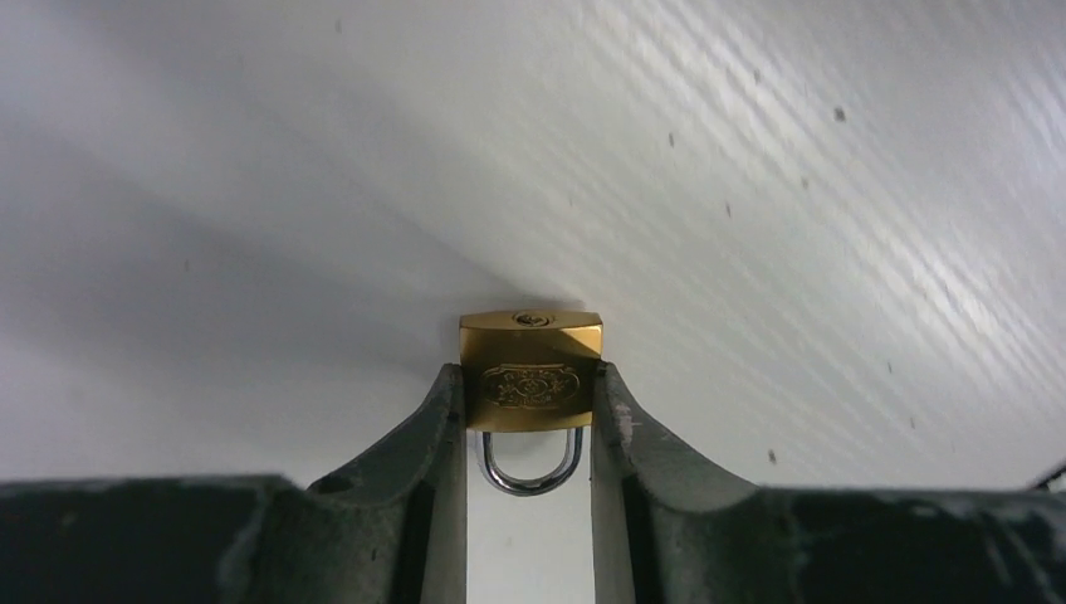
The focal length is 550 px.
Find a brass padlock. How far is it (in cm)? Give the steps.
Pixel: (527, 349)
Endpoints: (531, 311), (531, 430)
Size in the image = 430 - 311 = 119 px
Real size: about 3.2 cm
Depth = focal length * real size / size in the image = 550 * 3.2 / 119 = 14.8 cm
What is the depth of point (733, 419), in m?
0.174
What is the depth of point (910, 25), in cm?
12.5
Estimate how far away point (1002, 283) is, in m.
0.159
